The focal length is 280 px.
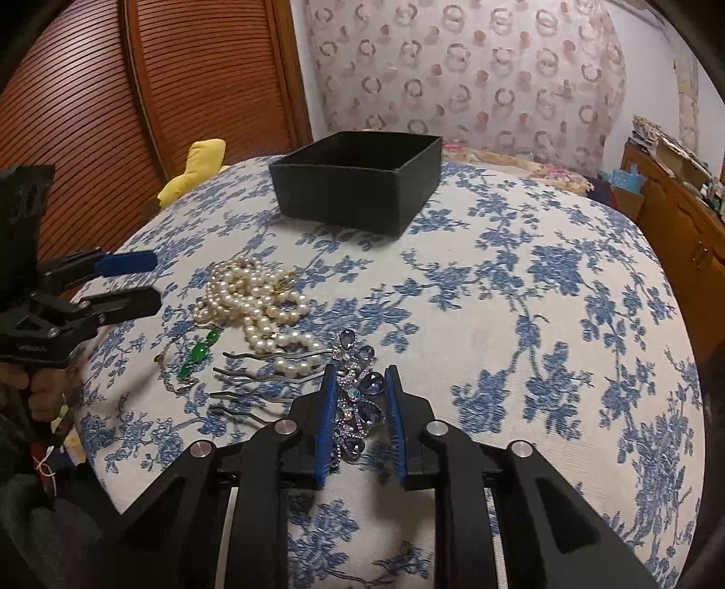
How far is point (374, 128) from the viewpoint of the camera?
1.90 metres

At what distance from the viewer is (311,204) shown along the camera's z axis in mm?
236

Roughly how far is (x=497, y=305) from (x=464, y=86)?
202.9 cm

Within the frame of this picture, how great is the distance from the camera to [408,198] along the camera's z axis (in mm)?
207

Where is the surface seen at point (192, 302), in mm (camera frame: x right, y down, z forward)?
(-135, -3, 195)

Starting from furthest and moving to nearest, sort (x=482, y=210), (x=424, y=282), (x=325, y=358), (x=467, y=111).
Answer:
(x=467, y=111)
(x=482, y=210)
(x=424, y=282)
(x=325, y=358)

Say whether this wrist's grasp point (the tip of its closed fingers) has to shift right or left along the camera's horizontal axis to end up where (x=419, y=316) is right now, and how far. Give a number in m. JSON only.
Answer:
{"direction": "right", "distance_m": 0.033}

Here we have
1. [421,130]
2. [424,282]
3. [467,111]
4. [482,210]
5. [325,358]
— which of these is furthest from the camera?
[421,130]

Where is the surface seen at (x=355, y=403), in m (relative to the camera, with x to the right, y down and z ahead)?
(-0.002, 0.044, 0.119)

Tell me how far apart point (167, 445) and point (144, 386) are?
0.05 m

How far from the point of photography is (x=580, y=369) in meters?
0.12

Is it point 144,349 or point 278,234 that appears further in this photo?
point 278,234

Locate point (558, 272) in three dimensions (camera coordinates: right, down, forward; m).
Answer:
(0.153, -0.026, 0.176)

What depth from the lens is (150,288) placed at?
0.411ft

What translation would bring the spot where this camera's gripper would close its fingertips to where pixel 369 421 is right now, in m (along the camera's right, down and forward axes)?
(0.003, 0.015, -0.012)

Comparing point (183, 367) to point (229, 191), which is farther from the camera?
point (229, 191)

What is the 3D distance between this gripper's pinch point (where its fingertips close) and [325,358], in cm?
3.0

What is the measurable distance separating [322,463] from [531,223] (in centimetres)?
26.2

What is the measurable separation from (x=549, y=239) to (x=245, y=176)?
43.0 cm

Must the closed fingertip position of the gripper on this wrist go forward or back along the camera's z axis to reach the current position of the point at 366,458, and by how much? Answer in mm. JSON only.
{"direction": "back", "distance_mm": 18}

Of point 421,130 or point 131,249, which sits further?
point 421,130

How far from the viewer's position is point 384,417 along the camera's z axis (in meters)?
0.12

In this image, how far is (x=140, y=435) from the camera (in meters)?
0.12

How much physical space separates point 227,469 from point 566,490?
94mm

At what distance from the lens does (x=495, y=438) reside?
109mm

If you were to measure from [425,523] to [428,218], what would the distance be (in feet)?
0.75

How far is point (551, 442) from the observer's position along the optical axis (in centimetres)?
10.1
